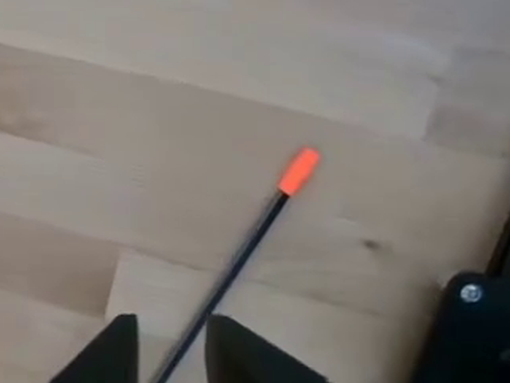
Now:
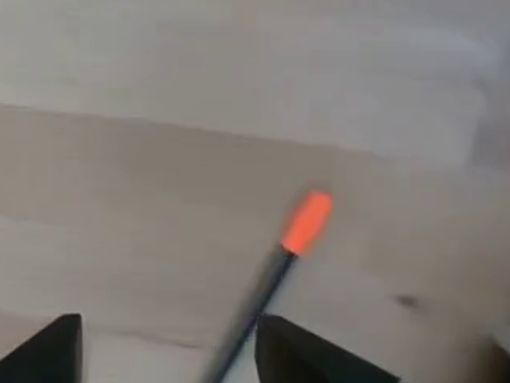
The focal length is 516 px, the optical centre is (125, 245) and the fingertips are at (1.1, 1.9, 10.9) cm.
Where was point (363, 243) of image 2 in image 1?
[341, 192]
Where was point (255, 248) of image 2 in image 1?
[256, 189]
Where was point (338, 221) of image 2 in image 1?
[323, 173]
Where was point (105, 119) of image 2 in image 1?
[156, 80]
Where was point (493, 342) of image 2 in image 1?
[434, 282]
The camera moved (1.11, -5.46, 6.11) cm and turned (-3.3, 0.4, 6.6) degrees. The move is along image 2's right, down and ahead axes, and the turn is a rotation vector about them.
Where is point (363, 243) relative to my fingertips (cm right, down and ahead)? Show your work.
Same point in image 1: (341, 192)
Lens distortion: small
Without the rotation = (341, 192) rotated by (3.3, -0.4, -6.6) degrees = (329, 137)
Parallax in y = 137 - 243 = -106 px
Pixels from centre = 137 - 245 = -108 px
Depth = (focal length × move down - pixels from centre × move ahead) / parallax = (516 × (-5.46) - (-108) × 6.11) / (-106) = (-2817.36 - (-659.88)) / (-106) = -2157.48 / (-106) = 20.4 cm
Right of the camera = (x - centre x) × depth / focal length = (363 - 125) × 20.4 / 516 = 9.4 cm
Down from the camera = (y - centre y) × depth / focal length = (243 - 245) × 20.4 / 516 = -0.1 cm
Offset = (right, down, depth) - fingertips = (9.4, -0.1, 20.4) - (1.1, 1.9, 10.9) = (8.3, -2.0, 9.5) cm
Would the fingertips close on that exact spot? no
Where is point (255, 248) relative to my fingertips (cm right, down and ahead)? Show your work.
Same point in image 1: (256, 189)
Lens distortion: small
Without the rotation = (256, 189) rotated by (3.3, -0.4, -6.6) degrees = (244, 144)
Parallax in y = 144 - 248 = -104 px
Pixels from centre = 144 - 245 = -101 px
Depth = (focal length × move down - pixels from centre × move ahead) / parallax = (516 × (-5.46) - (-101) × 6.11) / (-104) = (-2817.36 - (-617.11)) / (-104) = -2200.25 / (-104) = 21.2 cm
Right of the camera = (x - centre x) × depth / focal length = (255 - 125) × 21.2 / 516 = 5.3 cm
Down from the camera = (y - centre y) × depth / focal length = (248 - 245) × 21.2 / 516 = 0.1 cm
Offset = (right, down, depth) - fingertips = (5.3, 0.1, 21.2) - (1.1, 1.9, 10.9) = (4.2, -1.8, 10.3) cm
Would the fingertips close on that exact spot? no
